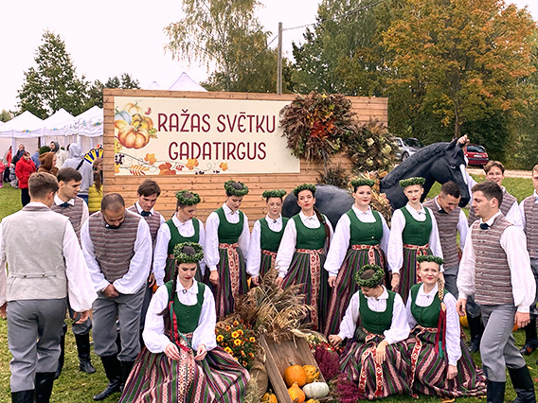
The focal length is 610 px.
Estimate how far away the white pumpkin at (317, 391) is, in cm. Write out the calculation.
Edges: (302, 390), (329, 390)
Physical span ~ 22.3 cm
Span in the image = 329 - 302 = 27 px
Depth = focal length * physical span / span in the image = 610 * 22.3 / 27 = 503.8 cm
